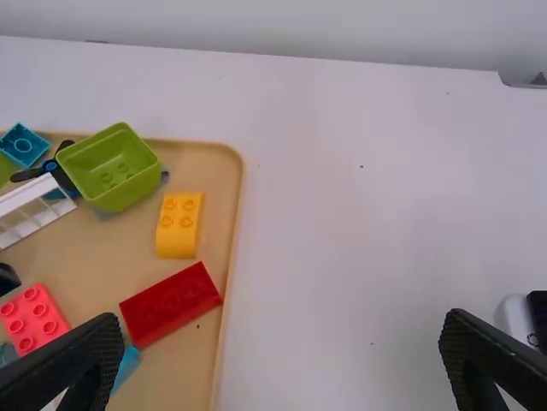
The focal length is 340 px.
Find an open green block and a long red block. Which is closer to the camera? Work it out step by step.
Open green block: at (110, 166), depth ~ 30.0 cm
Long red block: at (172, 305), depth ~ 23.7 cm
Compare the depths: 23.7 < 30.0
Closer to the camera: long red block
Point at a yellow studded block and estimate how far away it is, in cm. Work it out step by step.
Pixel: (179, 226)
Opposite edges: (174, 258), (181, 192)
Span in the image = sqrt((181 - 174)**2 + (258 - 192)**2) = 66 px
Physical span ~ 5.7 cm
Depth = focal length * physical span / span in the image = 340 * 5.7 / 66 = 29.4 cm
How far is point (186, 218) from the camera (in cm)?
27.8
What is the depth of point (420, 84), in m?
0.422
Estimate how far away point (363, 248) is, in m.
0.295
